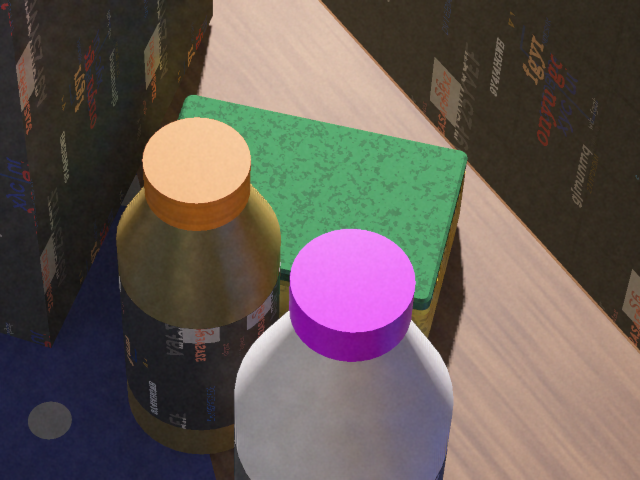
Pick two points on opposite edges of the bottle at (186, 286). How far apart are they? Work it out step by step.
Real span ≈ 4.7 cm
Opposite edges: (119, 286), (279, 286)
Span in pixels = 279 - 119 = 160 px
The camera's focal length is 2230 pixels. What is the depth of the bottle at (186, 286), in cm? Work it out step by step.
Depth = focal length * real span / span in pixels = 2230 * 4.7 / 160 = 65.5 cm
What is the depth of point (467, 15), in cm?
112.7
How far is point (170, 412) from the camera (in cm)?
68.7
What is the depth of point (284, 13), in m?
0.815
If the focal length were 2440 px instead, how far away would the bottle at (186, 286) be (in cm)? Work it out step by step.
Depth = focal length * real span / span in pixels = 2440 * 4.7 / 160 = 71.7 cm
